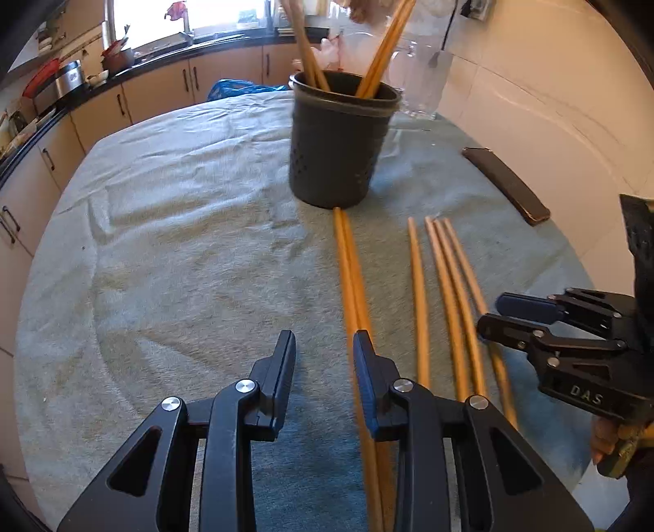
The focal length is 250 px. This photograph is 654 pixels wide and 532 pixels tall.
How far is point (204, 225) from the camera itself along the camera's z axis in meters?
0.185

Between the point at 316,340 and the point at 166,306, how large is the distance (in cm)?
10.4

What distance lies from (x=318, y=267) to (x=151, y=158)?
26.8 cm

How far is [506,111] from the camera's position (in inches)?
14.17

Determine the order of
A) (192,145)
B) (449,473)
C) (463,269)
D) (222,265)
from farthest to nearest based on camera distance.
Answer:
(192,145)
(463,269)
(222,265)
(449,473)

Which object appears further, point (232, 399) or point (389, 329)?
point (389, 329)

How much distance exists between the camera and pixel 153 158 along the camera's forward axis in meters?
0.240

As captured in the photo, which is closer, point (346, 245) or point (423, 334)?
point (423, 334)

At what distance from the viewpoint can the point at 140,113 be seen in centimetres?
82.5

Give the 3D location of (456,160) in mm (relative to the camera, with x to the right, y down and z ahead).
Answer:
(189, -162, 301)

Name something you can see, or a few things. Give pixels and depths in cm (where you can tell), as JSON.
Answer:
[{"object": "clear glass jug", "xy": [421, 77]}, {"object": "dark phone", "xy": [507, 184], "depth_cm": 27.8}, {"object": "dark perforated holder", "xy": [335, 151], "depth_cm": 16.2}]

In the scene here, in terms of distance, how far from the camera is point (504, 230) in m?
0.229

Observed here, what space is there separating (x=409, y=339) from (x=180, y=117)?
1.505ft

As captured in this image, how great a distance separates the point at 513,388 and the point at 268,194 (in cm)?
25.8

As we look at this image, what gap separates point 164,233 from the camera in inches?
7.00

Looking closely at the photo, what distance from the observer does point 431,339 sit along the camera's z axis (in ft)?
0.499

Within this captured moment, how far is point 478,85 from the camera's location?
389 millimetres

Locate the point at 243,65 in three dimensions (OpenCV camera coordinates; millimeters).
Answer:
(-403, -1029, 880)
